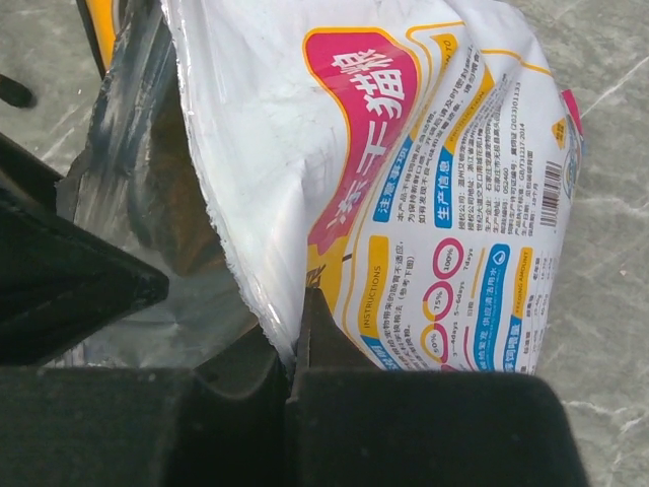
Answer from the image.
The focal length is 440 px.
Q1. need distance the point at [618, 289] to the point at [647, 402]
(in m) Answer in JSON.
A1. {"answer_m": 0.11}

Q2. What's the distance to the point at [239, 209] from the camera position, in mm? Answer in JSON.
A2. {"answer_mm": 118}

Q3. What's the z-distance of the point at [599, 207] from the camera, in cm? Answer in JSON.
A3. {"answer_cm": 38}

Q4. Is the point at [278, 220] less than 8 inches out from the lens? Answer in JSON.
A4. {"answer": true}

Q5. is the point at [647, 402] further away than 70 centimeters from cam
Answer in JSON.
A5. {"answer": false}

